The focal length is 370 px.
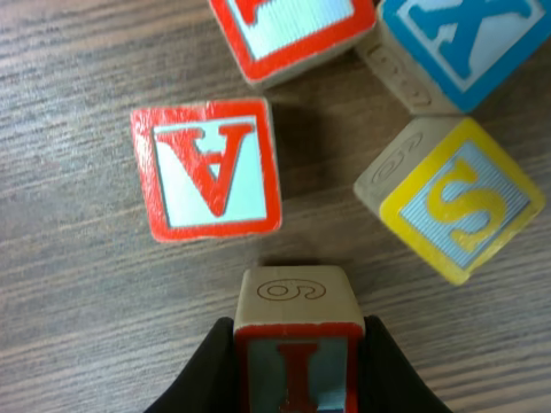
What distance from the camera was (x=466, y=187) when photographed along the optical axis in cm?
8.2

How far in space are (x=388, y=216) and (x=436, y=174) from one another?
14 mm

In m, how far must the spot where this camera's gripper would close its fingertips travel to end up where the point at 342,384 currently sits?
0.017

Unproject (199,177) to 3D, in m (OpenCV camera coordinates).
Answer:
(-0.016, -0.006, 0.083)

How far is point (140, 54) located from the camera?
4.16 inches

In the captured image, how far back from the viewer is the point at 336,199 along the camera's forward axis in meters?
0.114

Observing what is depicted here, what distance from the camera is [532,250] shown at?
11.7cm

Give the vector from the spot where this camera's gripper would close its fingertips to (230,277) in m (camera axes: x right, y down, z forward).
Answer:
(-0.020, -0.011, 0.026)

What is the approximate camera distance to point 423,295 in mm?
122

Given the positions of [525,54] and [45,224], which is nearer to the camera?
[525,54]

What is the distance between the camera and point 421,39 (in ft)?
0.245

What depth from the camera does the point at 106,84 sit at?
0.353 feet

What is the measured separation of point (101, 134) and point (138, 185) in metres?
0.017

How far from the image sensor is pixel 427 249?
0.282 feet

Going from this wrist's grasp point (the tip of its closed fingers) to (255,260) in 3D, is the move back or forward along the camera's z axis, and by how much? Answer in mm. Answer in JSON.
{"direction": "forward", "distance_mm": 25}

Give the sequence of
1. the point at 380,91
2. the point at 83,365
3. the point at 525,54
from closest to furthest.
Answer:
the point at 525,54 < the point at 380,91 < the point at 83,365

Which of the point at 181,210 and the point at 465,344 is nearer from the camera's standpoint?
the point at 181,210

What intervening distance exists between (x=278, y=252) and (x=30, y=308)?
82mm

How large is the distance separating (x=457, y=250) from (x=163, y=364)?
0.102 m

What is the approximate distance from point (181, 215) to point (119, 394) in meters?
0.086

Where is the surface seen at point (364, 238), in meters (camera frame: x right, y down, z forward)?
(0.028, 0.010, 0.117)

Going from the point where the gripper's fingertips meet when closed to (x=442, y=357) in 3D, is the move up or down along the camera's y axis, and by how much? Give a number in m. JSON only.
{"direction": "down", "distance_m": 0.019}

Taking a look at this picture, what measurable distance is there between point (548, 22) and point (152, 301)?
129 mm

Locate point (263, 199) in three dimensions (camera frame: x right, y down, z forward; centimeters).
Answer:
(-0.3, -0.2, 8.4)

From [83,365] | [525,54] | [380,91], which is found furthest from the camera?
[83,365]

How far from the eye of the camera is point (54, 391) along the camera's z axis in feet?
0.434

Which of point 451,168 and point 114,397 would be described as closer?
point 451,168
